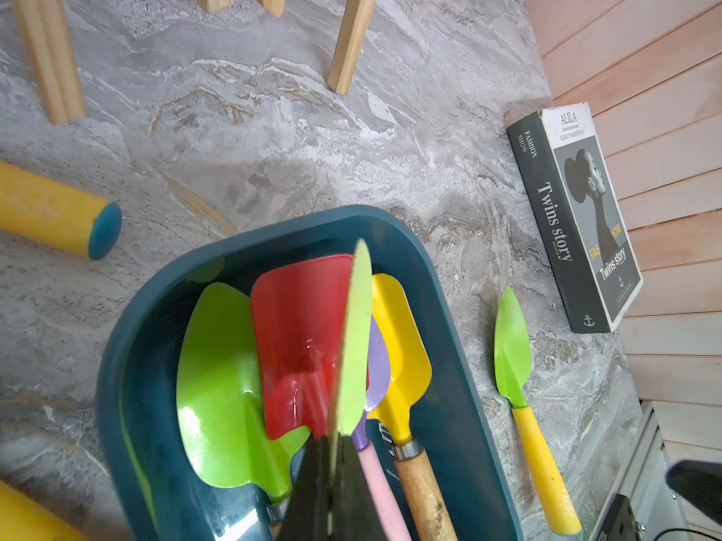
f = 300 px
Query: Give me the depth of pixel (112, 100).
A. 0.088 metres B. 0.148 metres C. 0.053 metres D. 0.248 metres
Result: B
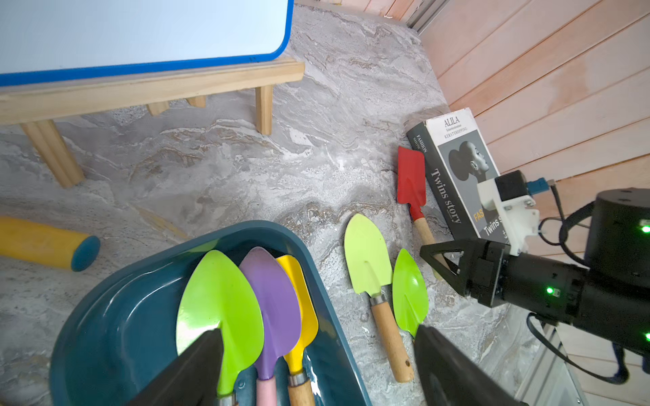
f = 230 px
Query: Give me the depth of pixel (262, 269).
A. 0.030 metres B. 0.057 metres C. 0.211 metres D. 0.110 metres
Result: C
